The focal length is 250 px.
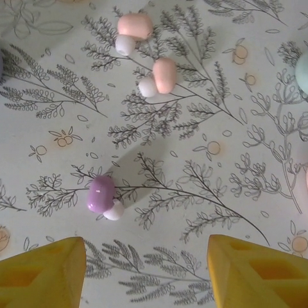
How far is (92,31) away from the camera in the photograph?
0.503ft

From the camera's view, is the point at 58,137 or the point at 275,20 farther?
the point at 275,20

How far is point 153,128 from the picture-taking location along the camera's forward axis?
0.160 m

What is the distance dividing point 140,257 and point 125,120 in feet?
0.282

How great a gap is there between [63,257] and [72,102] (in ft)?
0.331

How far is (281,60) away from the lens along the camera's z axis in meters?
0.181

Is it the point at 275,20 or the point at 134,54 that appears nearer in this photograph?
the point at 134,54

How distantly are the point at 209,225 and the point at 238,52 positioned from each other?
0.120m

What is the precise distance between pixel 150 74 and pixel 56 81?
5.9 centimetres

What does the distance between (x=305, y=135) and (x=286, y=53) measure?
0.061 meters

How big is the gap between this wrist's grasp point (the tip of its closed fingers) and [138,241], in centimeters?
6.6

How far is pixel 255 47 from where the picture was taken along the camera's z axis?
0.177 metres

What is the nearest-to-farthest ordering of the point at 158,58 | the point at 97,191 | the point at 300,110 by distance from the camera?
1. the point at 97,191
2. the point at 158,58
3. the point at 300,110

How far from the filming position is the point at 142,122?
0.520ft

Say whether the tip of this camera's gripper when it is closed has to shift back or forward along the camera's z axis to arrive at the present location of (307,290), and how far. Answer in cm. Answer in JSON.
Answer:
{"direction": "back", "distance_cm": 3.4}

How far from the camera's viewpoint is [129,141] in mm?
156

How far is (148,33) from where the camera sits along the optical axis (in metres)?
0.149

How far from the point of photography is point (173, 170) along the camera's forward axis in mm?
162

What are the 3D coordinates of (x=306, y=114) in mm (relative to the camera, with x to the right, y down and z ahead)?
(111, -29, 184)

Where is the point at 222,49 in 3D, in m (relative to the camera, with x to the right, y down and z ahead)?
(0.046, -0.071, 0.171)

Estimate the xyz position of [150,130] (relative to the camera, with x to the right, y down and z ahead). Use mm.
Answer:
(-2, -15, 160)

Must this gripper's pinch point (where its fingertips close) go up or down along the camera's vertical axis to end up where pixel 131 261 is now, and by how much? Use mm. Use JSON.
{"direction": "down", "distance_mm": 31}

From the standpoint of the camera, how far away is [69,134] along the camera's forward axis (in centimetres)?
14.9

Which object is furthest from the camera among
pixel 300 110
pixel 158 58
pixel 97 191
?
pixel 300 110

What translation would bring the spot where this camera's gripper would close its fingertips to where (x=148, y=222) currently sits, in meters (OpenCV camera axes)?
(-0.001, 0.007, 0.065)

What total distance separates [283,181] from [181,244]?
0.278 ft
